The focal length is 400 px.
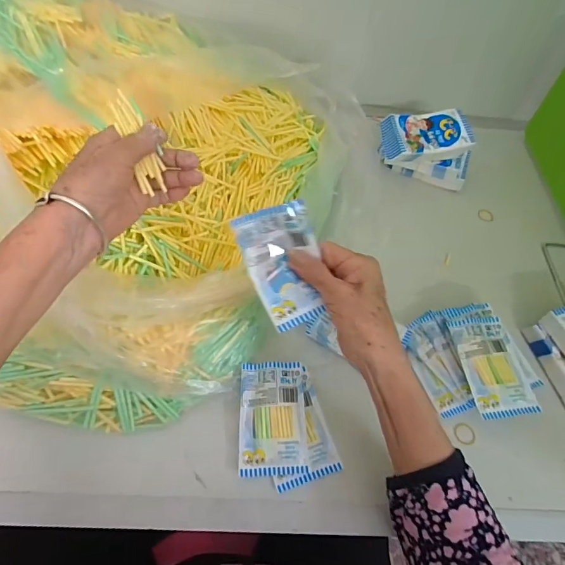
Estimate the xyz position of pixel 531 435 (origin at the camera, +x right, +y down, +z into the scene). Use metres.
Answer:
(0.250, 0.154, 0.398)

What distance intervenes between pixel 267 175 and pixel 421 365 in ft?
0.942

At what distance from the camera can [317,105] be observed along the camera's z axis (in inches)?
22.23

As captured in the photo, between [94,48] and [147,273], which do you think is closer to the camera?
[147,273]

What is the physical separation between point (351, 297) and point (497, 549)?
20.9 centimetres

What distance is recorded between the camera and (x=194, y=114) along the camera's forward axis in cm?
50.9

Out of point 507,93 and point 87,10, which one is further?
point 507,93

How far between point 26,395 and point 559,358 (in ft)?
1.775

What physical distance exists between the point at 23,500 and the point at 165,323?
0.608 feet

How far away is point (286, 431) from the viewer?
0.383 m

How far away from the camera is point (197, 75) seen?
521mm

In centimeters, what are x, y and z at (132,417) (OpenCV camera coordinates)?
(-14.1, 12.7, 37.1)

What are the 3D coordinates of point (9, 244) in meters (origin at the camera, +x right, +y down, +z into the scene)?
(-0.186, -0.026, 0.270)

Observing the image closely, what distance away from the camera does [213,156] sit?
494 millimetres

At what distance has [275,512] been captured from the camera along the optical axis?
36.2 cm

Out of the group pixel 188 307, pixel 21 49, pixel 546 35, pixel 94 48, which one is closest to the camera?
pixel 188 307

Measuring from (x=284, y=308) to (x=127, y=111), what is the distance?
0.220 metres

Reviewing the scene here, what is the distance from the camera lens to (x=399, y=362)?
312 millimetres

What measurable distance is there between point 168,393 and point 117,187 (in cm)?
18.8

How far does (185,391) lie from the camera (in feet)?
1.220

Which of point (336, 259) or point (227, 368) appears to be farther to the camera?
point (227, 368)

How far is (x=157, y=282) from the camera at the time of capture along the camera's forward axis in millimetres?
408

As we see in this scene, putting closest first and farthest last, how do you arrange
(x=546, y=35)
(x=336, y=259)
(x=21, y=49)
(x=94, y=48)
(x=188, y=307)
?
(x=336, y=259) → (x=188, y=307) → (x=21, y=49) → (x=94, y=48) → (x=546, y=35)
